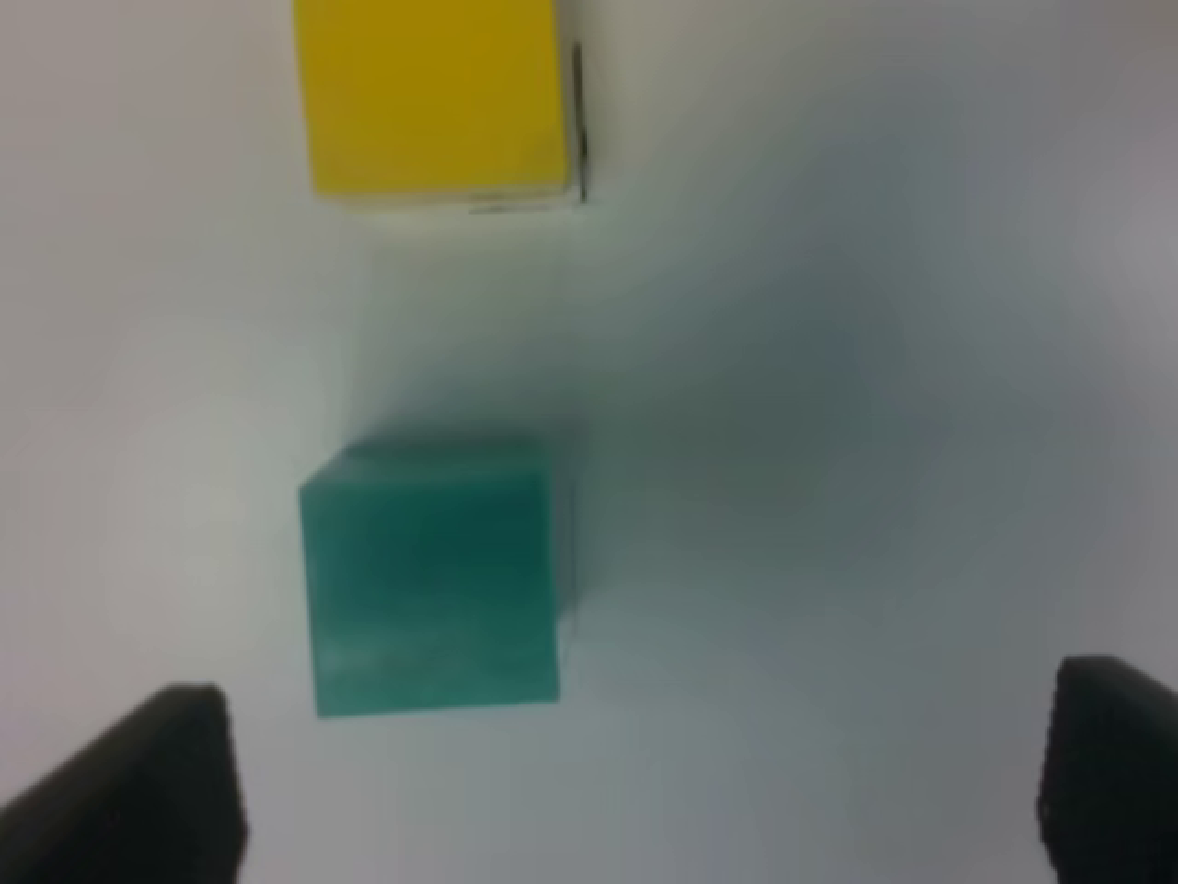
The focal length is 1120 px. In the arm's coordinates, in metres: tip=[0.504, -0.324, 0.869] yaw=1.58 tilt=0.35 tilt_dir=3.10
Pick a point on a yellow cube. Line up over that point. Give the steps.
Yellow cube: pixel (433, 93)
Spot straight below the gripper: (579, 577)
Error right in the image ≈ -0.025 m
Error up in the image ≈ 0.082 m
Image right, in the arm's axes = (cos(yaw), sin(yaw)) = (cos(1.58), sin(1.58)) = (-0.009, 1.000)
Image up, in the arm's axes = (-sin(yaw), cos(yaw)) = (-1.000, -0.009)
Move = error right * image right + error up * image up = -0.025 * (-0.009, 1.000) + 0.082 * (-1.000, -0.009) = (-0.082, -0.026) m
New position = tip + move = (0.504, -0.324) + (-0.082, -0.026) = (0.422, -0.350) m
Length of the move = sqrt((-0.082)^2 + (-0.026)^2) = 0.086 m
Lined up before moving (within 0.02 m)? 0.086 >= 0.02, so no
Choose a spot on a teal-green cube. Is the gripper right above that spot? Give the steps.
Teal-green cube: pixel (433, 575)
Spot straight below the gripper: (579, 577)
Error right in the image ≈ -0.026 m
Error up in the image ≈ 0.004 m
Image right, in the arm's axes = (cos(yaw), sin(yaw)) = (cos(1.58), sin(1.58)) = (-0.009, 1.000)
Image up, in the arm's axes = (-sin(yaw), cos(yaw)) = (-1.000, -0.009)
Move = error right * image right + error up * image up = -0.026 * (-0.009, 1.000) + 0.004 * (-1.000, -0.009) = (-0.004, -0.026) m
New position = tip + move = (0.504, -0.324) + (-0.004, -0.026) = (0.500, -0.350) m
Length of the move = sqrt((-0.004)^2 + (-0.026)^2) = 0.026 m
Lined up (within 0.02 m)? 0.026 >= 0.02, so no
